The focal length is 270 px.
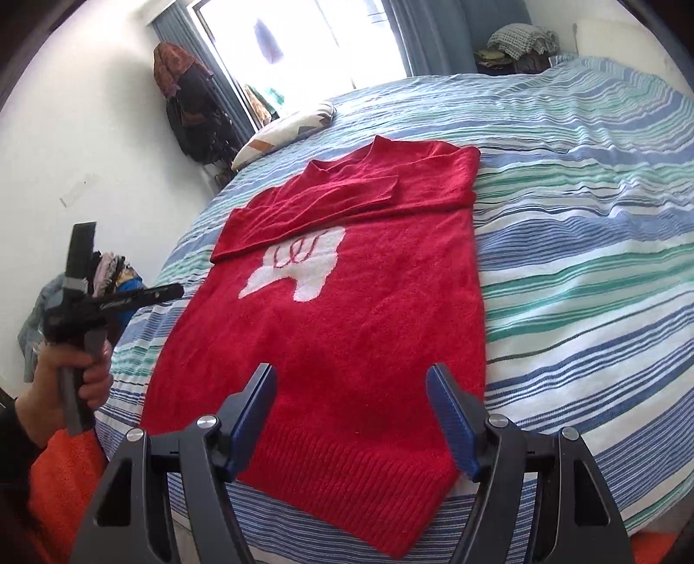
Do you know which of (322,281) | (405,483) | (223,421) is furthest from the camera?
(322,281)

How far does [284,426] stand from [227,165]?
2.62 meters

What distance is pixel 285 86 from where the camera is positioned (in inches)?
89.67

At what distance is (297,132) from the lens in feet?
2.44

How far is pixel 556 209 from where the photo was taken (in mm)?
209

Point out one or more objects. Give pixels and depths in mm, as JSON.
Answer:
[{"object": "white motif", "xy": [299, 265], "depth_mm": 276}, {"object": "ribbed hem", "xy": [356, 469], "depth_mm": 132}, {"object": "red knitted sweater", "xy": [347, 313], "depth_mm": 204}, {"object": "patterned pillow", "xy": [282, 130], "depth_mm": 762}]

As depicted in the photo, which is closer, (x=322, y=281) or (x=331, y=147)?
(x=322, y=281)

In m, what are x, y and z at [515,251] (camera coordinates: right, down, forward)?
(0.141, -0.042, 0.194)

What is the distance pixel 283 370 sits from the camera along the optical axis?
0.19 m

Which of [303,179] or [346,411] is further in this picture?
[303,179]

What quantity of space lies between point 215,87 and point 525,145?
2489 millimetres

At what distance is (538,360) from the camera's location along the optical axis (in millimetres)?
131

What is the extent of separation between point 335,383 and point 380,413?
0.04m

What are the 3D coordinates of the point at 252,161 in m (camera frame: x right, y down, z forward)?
(-0.336, -0.480, 0.793)

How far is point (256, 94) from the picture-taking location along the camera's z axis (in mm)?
2177

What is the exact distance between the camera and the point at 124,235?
1.31 m

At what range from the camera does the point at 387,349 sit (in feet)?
0.57

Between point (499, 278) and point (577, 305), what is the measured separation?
0.07 metres
